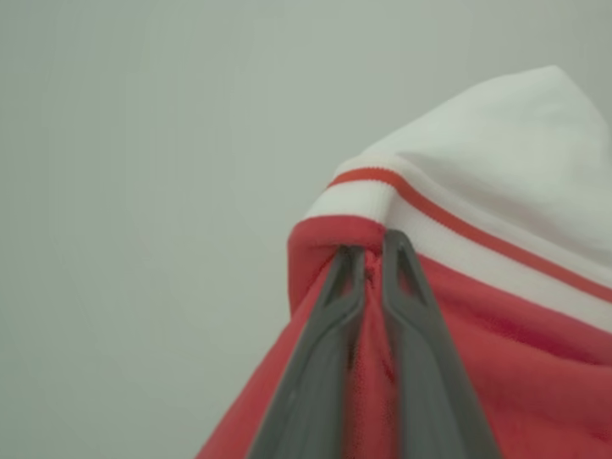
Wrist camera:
(1) What distance is the spot at pixel (347, 16) from the camera at? Report lengths in centimetres. Just the number.
Solution: 38.2
(2) the camera and the spot at pixel (239, 272) more than 24 centimeters apart? True or false?
Solution: True
(3) Distance between the spot at pixel (75, 398) and the spot at pixel (239, 272) please
Report lengths in centimetres. Just the number.
Solution: 18.0
(4) Measure how far the spot at pixel (141, 58) and the spot at pixel (49, 26) are from each other. Report lengths in centimetres. Just the number.
Solution: 8.3
(5) How far does the camera sit from the spot at pixel (235, 340)? Report lengths in centimetres. Just the number.
Solution: 39.3
(6) Distance of the spot at pixel (49, 26) from the lens? Report lengths in centimetres. Just the number.
Solution: 37.6
(7) How far away does the spot at pixel (141, 58) sit from the point where this was shot? Report lengths in centimetres. Just the number.
Solution: 37.3
